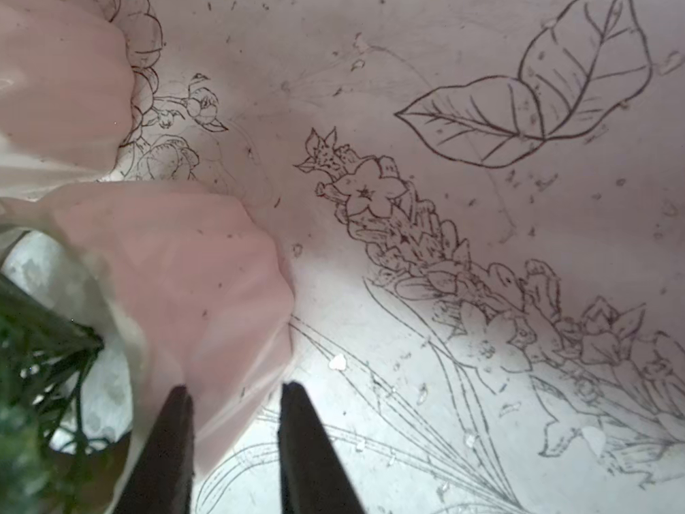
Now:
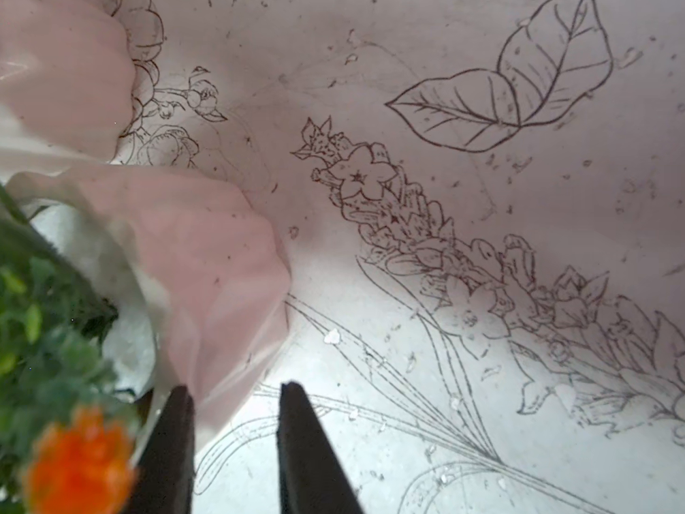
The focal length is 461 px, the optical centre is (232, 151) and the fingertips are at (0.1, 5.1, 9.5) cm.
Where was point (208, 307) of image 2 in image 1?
[194, 341]
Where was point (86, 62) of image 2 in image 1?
[79, 73]
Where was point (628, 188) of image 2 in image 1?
[669, 211]
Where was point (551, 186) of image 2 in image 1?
[580, 207]
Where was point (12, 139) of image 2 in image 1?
[1, 156]
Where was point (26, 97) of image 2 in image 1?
[13, 113]
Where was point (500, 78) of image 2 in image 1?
[522, 86]
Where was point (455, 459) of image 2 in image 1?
[470, 500]
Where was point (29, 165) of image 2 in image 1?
[19, 183]
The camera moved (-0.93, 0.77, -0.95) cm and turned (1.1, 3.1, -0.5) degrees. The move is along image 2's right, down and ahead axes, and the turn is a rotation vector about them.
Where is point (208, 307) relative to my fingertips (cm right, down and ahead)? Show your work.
Match in image 1: (194, 341)
Lens distortion: small
Without the rotation = (194, 341) rotated by (-1.1, -3.1, 0.5) degrees = (167, 352)
Disparity in y = 352 − 307 = 45 px
Pixels from centre = 352 − 151 = 201 px
Depth = (focal length × move down − pixels from centre × move ahead) ÷ disparity = (461 × 0.77 − 201 × (-0.95)) ÷ 45 = (354.97 − (-190.95)) ÷ 45 = 545.92 ÷ 45 = 12.1 cm
Right of the camera ≈ -0.6 cm
Down from the camera ≈ 3.8 cm
Offset = (right, down, depth) − fingertips = (-0.6, 3.8, 12.1) − (0.1, 5.1, 9.5) = (-0.7, -1.3, 2.6) cm
Between the fingers? no
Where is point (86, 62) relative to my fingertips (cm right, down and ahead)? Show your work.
Match in image 1: (79, 73)
Lens distortion: small
Without the rotation = (79, 73) rotated by (-1.1, -3.1, 0.5) degrees = (52, 79)
Disparity in x = 52 − 86 = -34 px
Pixels from centre = 52 − 232 = -180 px
Depth = (focal length × move right − pixels from centre × move ahead) ÷ disparity = (461 × (-0.93) − (-180) × (-0.95)) ÷ (-34) = (-428.73 − 171) ÷ (-34) = -599.73 ÷ (-34) = 17.6 cm
Right of the camera ≈ -5.6 cm
Down from the camera ≈ -3.2 cm
Offset = (right, down, depth) − fingertips = (-5.6, -3.2, 17.6) − (0.1, 5.1, 9.5) = (-5.7, -8.3, 8.1) cm
Between the fingers? no
